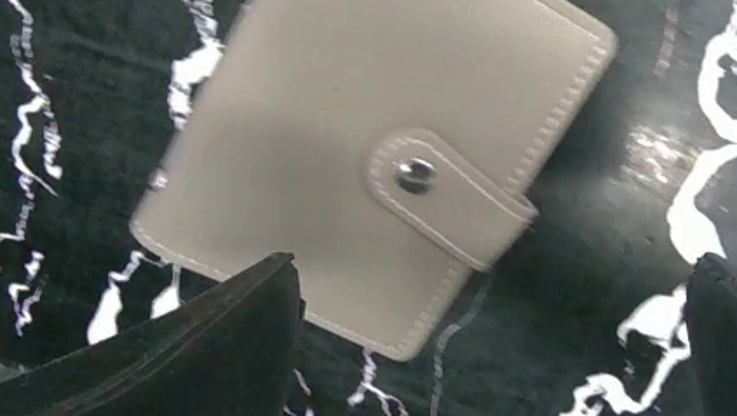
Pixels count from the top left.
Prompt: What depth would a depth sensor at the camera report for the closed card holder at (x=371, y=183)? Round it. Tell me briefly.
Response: It's 19 centimetres away.

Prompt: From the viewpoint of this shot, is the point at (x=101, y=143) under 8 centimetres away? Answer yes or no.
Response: No.

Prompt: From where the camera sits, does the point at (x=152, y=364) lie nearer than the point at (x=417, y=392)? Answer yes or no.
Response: Yes.

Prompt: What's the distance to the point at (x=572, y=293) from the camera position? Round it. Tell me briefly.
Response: 21 centimetres from the camera.

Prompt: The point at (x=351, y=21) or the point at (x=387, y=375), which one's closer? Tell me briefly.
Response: It's the point at (x=351, y=21).

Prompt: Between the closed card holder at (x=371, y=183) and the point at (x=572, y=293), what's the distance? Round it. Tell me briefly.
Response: I'd say 7 centimetres.

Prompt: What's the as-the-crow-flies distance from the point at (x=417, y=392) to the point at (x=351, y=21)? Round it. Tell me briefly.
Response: Close to 11 centimetres.

